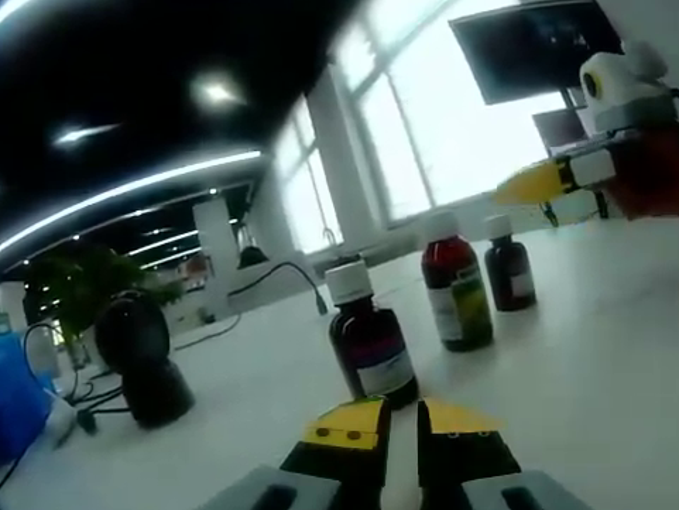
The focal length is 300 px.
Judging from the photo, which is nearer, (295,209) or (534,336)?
(534,336)

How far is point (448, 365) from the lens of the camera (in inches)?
8.39

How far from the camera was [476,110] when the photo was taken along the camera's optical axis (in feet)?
4.375

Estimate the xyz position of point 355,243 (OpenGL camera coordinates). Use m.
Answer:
(0.137, 0.101, -2.660)

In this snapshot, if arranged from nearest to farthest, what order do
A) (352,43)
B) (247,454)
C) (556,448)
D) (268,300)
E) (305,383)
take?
(556,448), (247,454), (305,383), (268,300), (352,43)

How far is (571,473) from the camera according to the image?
0.067 m

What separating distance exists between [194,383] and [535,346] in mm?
423

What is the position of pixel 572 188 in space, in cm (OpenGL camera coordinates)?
(15.9, 5.1, -15.8)

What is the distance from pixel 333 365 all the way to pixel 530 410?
0.211m

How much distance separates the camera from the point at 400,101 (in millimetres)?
1780

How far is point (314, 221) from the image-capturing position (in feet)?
10.829

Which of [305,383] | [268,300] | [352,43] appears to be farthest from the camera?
[352,43]

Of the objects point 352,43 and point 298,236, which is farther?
point 298,236

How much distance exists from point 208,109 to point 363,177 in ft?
6.250

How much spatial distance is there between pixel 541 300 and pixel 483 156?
1366 mm

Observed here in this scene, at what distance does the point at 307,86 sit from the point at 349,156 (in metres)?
1.038

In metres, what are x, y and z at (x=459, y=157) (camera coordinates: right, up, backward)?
(0.651, 0.560, -1.521)

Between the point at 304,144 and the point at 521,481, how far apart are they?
3295 millimetres

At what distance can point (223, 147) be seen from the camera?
3.481 m

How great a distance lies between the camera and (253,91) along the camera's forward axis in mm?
2759

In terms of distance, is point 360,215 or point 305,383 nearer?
point 305,383

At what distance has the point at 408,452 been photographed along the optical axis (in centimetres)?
12.8

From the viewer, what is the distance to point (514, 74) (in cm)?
74.3
